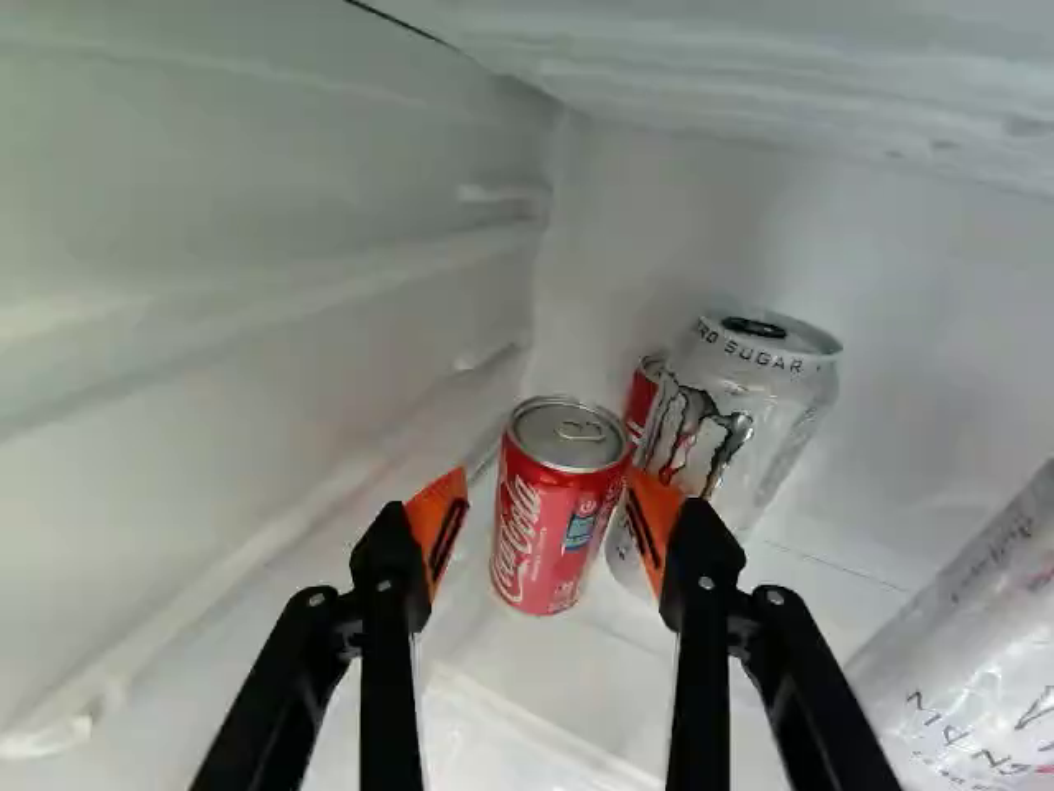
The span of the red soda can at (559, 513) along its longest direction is 10.3 centimeters.
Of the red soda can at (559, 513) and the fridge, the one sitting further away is the fridge.
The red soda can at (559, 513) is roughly 4.9 centimeters across.
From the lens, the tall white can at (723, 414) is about 14.5 centimeters away.
